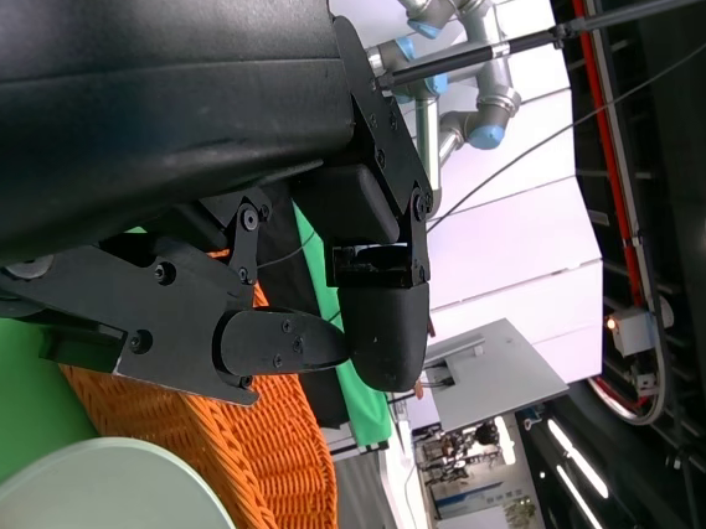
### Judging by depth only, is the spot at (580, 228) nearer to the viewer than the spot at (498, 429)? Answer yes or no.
Yes.

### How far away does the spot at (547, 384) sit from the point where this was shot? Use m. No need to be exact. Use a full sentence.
Measured from the camera, the spot at (547, 384) is 1.3 metres away.

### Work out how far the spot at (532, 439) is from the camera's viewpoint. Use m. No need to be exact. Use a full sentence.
Measured from the camera, the spot at (532, 439) is 5.1 metres away.

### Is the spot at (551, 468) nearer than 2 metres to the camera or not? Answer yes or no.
No.

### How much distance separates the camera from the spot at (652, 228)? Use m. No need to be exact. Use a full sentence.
The z-distance from the camera to the spot at (652, 228) is 3.8 metres.

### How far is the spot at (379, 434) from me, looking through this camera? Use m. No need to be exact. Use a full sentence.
The range from the camera to the spot at (379, 434) is 1.0 metres.

